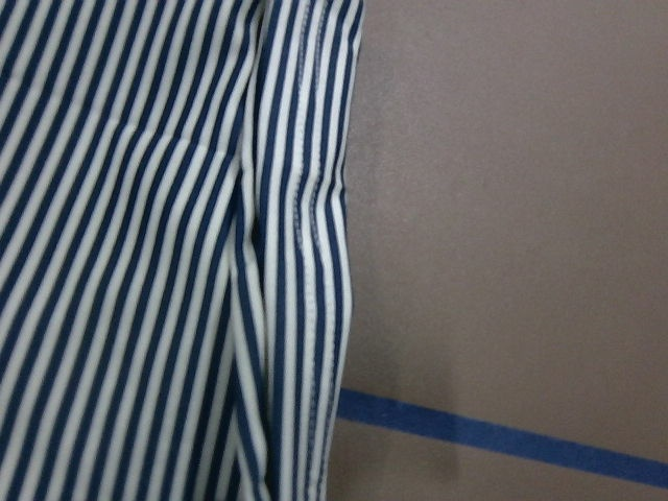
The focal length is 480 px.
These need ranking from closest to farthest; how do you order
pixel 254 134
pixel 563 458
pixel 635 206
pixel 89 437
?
1. pixel 89 437
2. pixel 254 134
3. pixel 563 458
4. pixel 635 206

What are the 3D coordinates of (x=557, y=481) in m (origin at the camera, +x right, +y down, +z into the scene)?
(0.085, 0.089, 0.183)

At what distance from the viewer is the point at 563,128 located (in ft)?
0.745

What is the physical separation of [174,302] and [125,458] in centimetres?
4.6

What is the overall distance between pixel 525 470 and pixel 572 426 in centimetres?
2.8

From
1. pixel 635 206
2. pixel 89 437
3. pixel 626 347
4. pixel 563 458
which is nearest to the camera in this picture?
pixel 89 437

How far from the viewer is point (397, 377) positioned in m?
0.172

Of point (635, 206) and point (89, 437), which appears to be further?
point (635, 206)

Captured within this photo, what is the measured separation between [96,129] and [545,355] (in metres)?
0.185

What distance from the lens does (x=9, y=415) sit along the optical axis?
0.426ft

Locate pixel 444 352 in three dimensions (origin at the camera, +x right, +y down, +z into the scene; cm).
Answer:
(4.1, 3.9, 18.0)

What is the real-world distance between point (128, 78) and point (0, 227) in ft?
0.201

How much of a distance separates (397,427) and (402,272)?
55 millimetres

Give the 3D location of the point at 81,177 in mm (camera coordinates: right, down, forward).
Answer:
(-79, -22, 150)

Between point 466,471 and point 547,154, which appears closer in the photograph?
point 466,471

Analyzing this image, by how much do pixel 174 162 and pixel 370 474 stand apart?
4.79 inches

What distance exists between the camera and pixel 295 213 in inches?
6.07

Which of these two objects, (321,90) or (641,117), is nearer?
(321,90)

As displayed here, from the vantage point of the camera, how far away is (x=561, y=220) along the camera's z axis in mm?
214

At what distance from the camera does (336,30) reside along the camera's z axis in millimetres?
180

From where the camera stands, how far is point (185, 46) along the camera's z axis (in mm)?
167

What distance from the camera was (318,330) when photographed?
0.146m

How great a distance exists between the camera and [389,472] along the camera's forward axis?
0.163m
